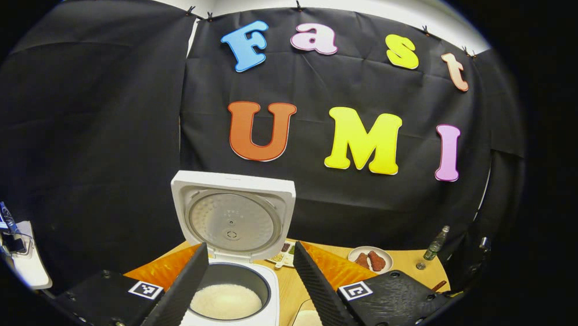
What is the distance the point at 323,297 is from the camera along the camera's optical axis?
0.076 metres

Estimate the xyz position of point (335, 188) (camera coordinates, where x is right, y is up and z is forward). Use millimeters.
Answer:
(201, -121, 771)

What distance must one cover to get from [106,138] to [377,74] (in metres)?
1.186

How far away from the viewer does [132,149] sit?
0.571m

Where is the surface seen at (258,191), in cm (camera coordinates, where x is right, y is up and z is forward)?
(-4.8, -5.3, 29.3)

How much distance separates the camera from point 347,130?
0.747 m

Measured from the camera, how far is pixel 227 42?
73.5cm

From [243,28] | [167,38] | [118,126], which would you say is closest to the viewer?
[118,126]

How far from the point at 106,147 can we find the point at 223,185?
63.6 cm

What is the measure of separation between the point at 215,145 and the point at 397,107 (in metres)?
0.857

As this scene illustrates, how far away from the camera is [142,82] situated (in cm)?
54.3

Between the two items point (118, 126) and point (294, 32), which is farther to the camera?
point (294, 32)

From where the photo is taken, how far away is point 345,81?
716 mm

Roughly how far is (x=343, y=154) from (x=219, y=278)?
67.2cm

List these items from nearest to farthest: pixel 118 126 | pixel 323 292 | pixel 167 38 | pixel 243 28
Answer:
pixel 323 292, pixel 118 126, pixel 167 38, pixel 243 28

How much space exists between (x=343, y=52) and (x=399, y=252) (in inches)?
40.40

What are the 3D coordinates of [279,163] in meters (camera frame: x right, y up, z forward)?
(-0.039, -0.004, 0.796)

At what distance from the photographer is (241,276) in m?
0.362

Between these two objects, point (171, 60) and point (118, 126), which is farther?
point (171, 60)

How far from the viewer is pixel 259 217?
32.6cm

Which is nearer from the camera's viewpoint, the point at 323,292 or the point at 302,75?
the point at 323,292

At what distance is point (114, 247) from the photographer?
47.6cm

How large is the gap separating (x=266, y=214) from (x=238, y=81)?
0.732 meters
